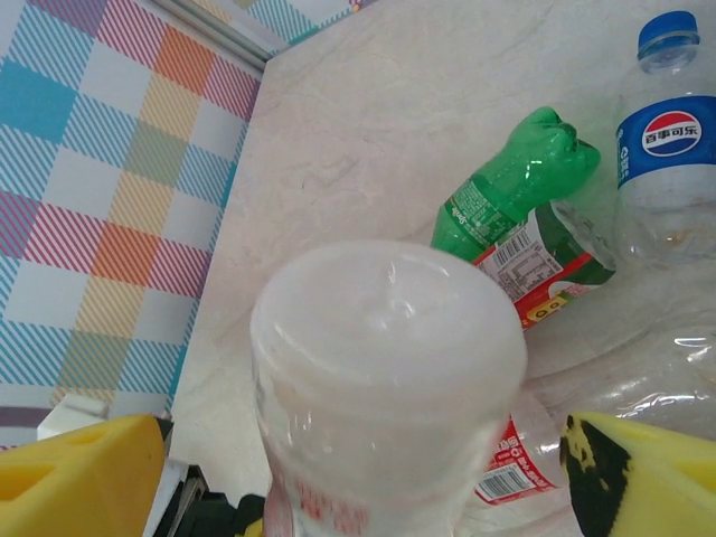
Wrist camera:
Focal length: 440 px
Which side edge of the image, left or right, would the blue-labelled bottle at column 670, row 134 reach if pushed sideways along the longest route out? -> left
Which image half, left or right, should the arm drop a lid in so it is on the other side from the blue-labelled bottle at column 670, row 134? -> left
